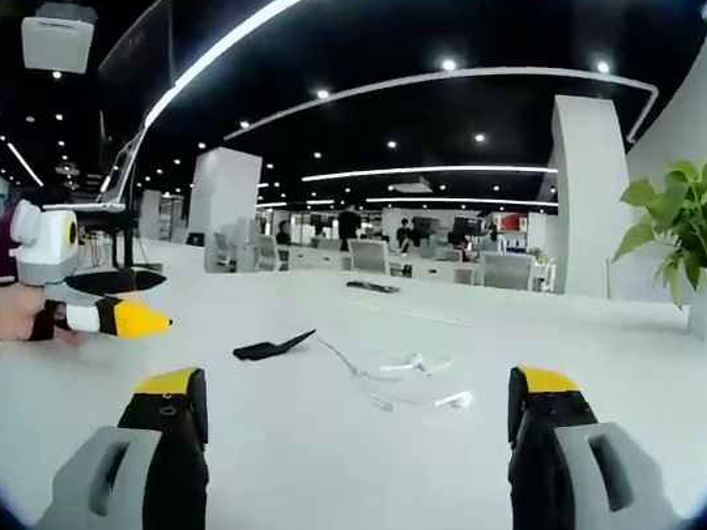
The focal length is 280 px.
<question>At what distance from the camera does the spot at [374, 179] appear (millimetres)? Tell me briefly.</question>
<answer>In this image, the depth of the spot at [374, 179] is roughly 5288mm.</answer>
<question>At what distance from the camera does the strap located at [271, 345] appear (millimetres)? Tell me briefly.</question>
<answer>In this image, the depth of the strap located at [271, 345] is roughly 287mm.</answer>
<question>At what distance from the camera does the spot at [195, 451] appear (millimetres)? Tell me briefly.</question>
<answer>In this image, the depth of the spot at [195, 451] is roughly 57mm.</answer>
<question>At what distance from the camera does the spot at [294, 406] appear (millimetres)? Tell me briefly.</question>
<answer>In this image, the depth of the spot at [294, 406] is roughly 176mm.</answer>
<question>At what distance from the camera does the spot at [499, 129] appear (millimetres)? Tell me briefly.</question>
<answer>In this image, the depth of the spot at [499, 129] is roughly 3231mm.</answer>
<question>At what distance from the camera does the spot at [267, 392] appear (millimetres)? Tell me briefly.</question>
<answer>In this image, the depth of the spot at [267, 392] is roughly 191mm.</answer>
